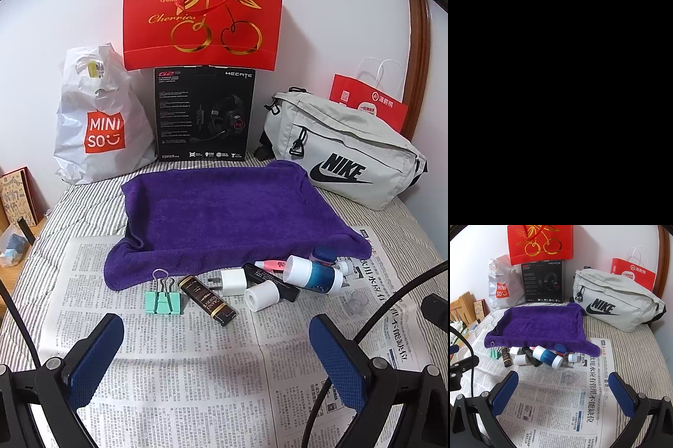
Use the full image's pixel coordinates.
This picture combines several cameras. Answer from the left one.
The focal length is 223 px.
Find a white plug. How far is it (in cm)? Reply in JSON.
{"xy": [232, 282], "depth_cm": 25.6}
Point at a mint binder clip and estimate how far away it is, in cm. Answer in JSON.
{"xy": [161, 300], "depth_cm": 24.4}
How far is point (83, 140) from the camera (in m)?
0.35
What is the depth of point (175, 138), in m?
0.45
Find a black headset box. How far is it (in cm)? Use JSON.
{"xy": [204, 114], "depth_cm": 41.7}
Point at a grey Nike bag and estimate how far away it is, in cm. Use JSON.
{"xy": [343, 153], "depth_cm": 37.7}
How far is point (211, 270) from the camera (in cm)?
29.1
